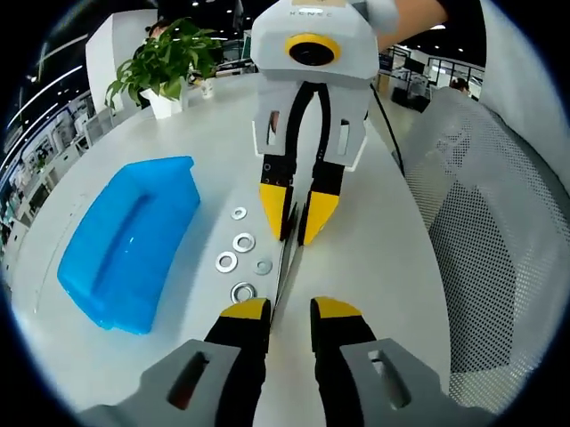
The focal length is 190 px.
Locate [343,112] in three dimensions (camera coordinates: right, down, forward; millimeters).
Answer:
(38, -70, 112)

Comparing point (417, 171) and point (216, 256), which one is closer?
point (216, 256)

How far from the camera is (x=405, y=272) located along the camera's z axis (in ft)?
0.435

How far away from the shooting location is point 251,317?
0.273 ft

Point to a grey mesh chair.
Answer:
(499, 223)

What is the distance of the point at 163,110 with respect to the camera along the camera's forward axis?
455 millimetres

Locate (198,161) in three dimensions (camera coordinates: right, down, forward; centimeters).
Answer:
(-13.5, -8.0, 25.1)

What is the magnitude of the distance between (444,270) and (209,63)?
743mm

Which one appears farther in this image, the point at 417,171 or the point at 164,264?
the point at 417,171

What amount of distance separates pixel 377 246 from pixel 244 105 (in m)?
0.490

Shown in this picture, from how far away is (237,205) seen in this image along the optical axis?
0.617 feet

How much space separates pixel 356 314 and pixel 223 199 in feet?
0.545

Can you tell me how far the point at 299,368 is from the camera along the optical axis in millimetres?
90

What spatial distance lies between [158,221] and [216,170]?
12.7 cm

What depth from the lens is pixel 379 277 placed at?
132 mm

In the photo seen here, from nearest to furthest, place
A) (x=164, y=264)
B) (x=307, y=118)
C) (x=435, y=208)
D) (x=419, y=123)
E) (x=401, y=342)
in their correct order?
(x=401, y=342) < (x=164, y=264) < (x=435, y=208) < (x=419, y=123) < (x=307, y=118)

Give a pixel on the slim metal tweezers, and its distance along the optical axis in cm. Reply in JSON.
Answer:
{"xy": [283, 268], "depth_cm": 14.1}

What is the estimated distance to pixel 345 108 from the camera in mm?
110

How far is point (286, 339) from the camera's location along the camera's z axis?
0.105m
